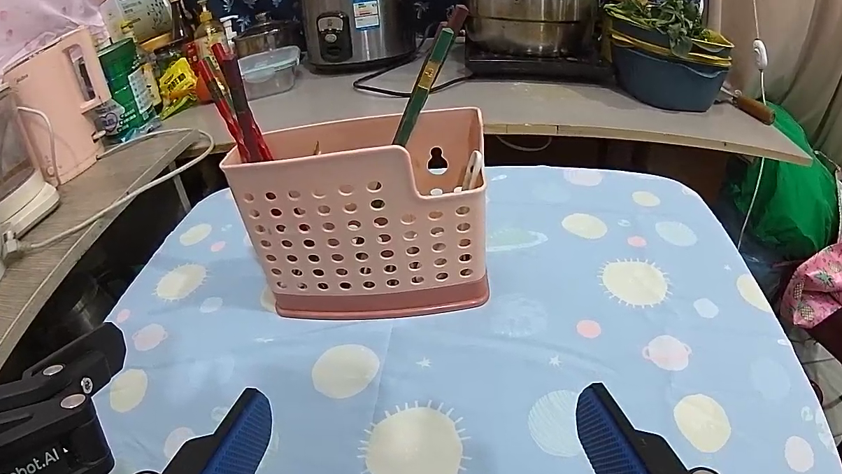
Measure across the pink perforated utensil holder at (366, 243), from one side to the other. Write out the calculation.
Real span ≈ 15.7 cm
Opposite edges: (349, 120), (371, 318)
Span in pixels = √((371 − 349)² + (318 − 120)²) = 199 px
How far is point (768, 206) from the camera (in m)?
0.667
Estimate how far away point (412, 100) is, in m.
0.241
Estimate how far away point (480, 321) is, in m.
0.335
